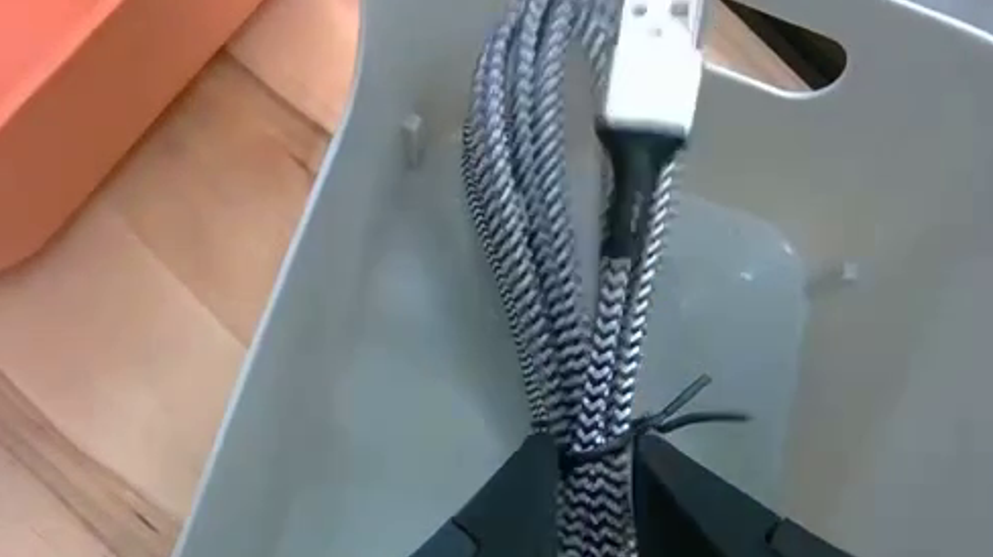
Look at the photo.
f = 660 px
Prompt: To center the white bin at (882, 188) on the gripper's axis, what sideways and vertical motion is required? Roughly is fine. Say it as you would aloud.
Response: right: seven centimetres, up: four centimetres

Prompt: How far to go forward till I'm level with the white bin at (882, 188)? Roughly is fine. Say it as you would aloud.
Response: seven centimetres

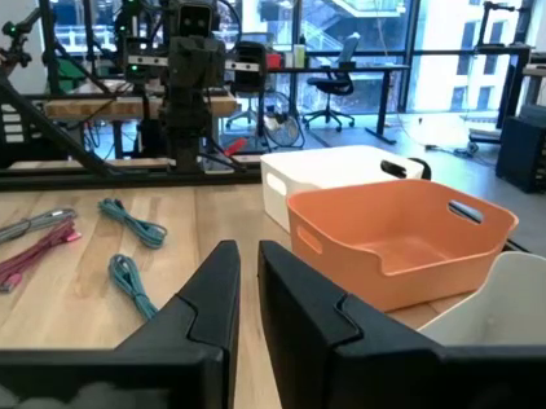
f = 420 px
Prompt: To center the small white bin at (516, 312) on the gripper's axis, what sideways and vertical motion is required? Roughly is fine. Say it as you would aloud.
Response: right: twenty-three centimetres, down: fifteen centimetres

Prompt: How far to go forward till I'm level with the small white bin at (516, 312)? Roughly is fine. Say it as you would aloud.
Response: eighteen centimetres

